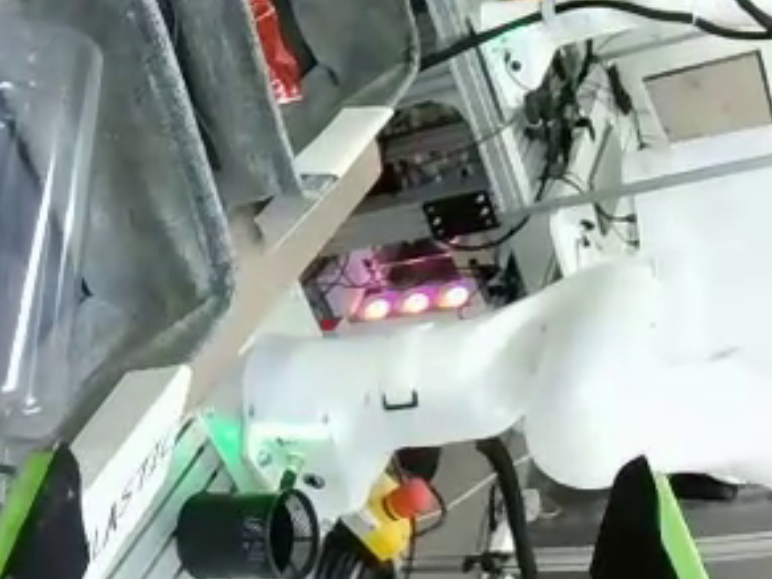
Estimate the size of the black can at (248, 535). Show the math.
Physical size ≈ 12.6 cm
Edge pixels: (178, 535), (318, 535)
Size in pixels = 318 − 178 = 140 px
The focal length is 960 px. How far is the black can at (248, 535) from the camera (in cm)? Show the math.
Distance = focal length × physical size ÷ size in pixels = 960 × 12.6 ÷ 140 = 86.4 cm
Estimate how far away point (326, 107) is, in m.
0.84
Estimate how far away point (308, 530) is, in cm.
84.2
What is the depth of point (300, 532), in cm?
83.3
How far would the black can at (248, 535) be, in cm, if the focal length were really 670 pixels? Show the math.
Distance = focal length × physical size ÷ size in pixels = 670 × 12.6 ÷ 140 = 60.3 cm
